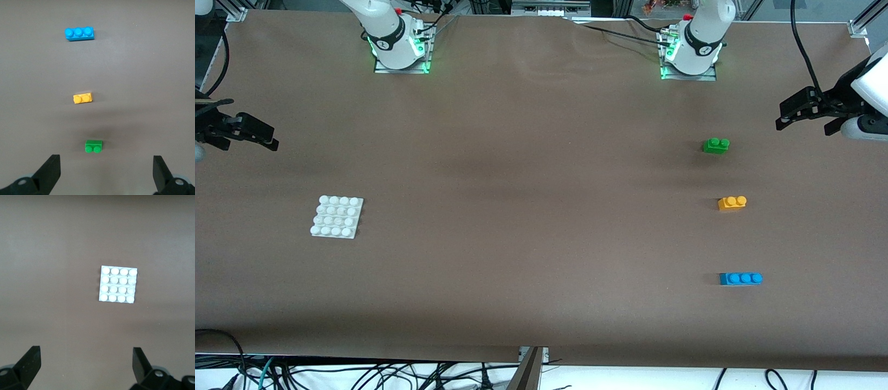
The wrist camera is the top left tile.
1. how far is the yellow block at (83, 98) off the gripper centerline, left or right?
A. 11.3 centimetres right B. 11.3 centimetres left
B
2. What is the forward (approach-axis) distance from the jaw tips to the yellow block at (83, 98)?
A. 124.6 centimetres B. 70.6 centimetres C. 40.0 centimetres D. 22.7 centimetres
C
